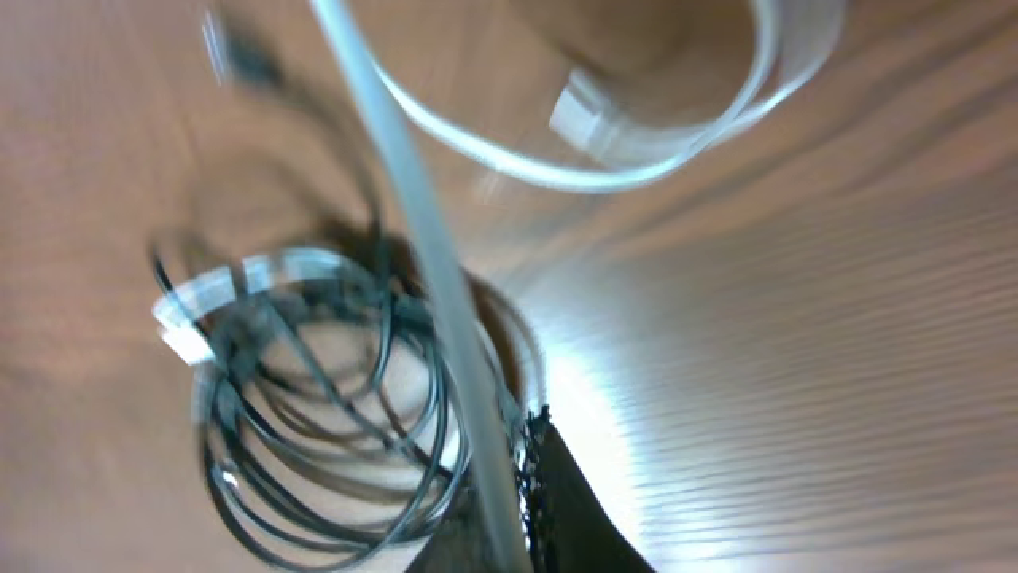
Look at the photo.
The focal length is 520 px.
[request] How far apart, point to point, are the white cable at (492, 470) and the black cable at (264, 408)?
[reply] 228 millimeters.
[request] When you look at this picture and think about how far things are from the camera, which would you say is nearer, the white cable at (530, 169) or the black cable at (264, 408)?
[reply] The white cable.
